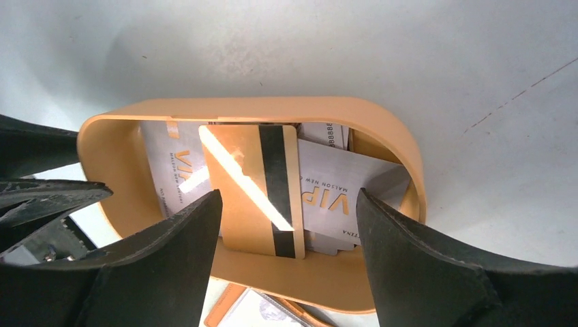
What's the as-the-crow-flies distance from point (413, 296) to point (447, 187), in m?
Answer: 0.079m
At what distance from the camera does point (413, 296) appear, in m?
Answer: 0.082m
How much farther from the camera is point (334, 278) than point (495, 82), in m?
Answer: 0.043m
How far is point (129, 28) from point (495, 82), in m?
Answer: 0.194m
How far does point (334, 278) sit from point (471, 216), in m?
Answer: 0.078m
Of point (129, 28) and point (471, 216), which lies nearer to the camera?
Answer: Point (471, 216)
From this vantage point, how far off is point (313, 304), in m?
Answer: 0.153m
Tell me how far into the scene point (447, 187) sits, measured from the camera. Give it in m.
Answer: 0.144m
